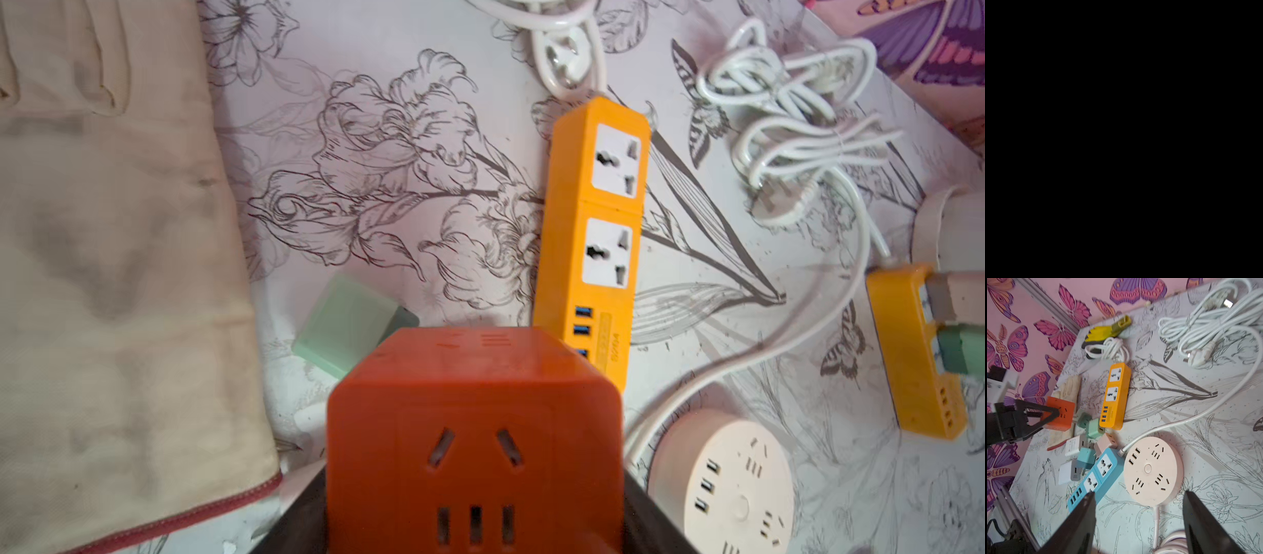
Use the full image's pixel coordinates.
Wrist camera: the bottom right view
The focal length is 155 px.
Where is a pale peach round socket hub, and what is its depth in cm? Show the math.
Position in the image: (1152, 471)
Endpoints: (1123, 471), (1183, 471)
Apparent span = 1183 − 1123 = 60 px
Actual span ≈ 11.1 cm
Distance from the camera = focal length × actual span / apparent span = 155 × 11.1 / 60 = 28.7 cm
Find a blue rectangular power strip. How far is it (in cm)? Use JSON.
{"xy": [1096, 476], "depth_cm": 33.3}
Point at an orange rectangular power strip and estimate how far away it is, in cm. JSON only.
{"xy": [1116, 394], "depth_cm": 37.8}
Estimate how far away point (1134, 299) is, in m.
0.531
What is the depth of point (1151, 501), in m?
0.250
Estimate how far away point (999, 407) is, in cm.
27.8
